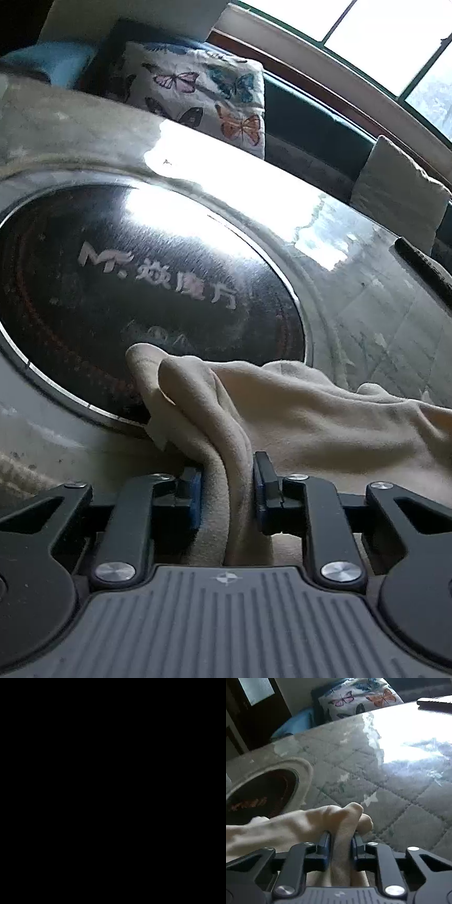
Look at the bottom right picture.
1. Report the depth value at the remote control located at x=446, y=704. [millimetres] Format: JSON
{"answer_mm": 362}
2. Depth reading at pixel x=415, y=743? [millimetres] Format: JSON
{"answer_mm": 296}
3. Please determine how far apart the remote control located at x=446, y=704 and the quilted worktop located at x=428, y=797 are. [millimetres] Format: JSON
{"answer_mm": 314}
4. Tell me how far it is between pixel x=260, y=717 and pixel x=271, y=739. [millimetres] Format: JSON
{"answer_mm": 1253}
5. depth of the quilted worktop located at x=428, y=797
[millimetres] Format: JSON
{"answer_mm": 196}
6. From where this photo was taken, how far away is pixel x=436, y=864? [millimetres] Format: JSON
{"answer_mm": 73}
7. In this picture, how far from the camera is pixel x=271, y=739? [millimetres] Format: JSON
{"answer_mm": 1341}
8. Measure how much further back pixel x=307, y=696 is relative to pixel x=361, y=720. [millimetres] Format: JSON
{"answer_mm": 1370}
